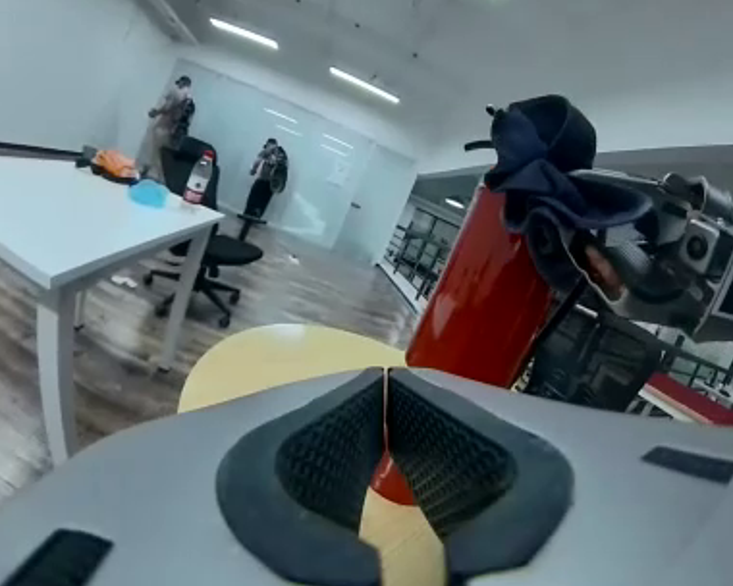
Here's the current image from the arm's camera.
Operator: How far from the camera would you say the extinguisher @ [490, 295] is? (in cm) Roughly is fine.
Robot: 29 centimeters
Operator: Of the spot at [458, 278] and the spot at [371, 209], which lies nearer to the camera?
Robot: the spot at [458, 278]
Operator: The spot at [265, 4] is how far from the camera? (in cm) Roughly is fine.
Robot: 327 centimeters
Operator: Say which is nearer to the lens: the spot at [400, 338] or the spot at [244, 346].
Robot: the spot at [244, 346]
Operator: How far away from the viewer does the spot at [157, 2] sit? (in cm) Roughly is fine.
Robot: 249 centimeters
Operator: How far back from the lens is the spot at [149, 10]? (in cm) Roughly is fine.
Robot: 272 centimeters
Operator: I'm wondering how far the spot at [244, 346] is from the extinguisher @ [490, 295]. (in cm) Roughly is fine.
Robot: 43 centimeters
Operator: Now find how far the spot at [458, 278] is from the spot at [400, 338]. (in cm) Roughly is fine.
Robot: 263 centimeters
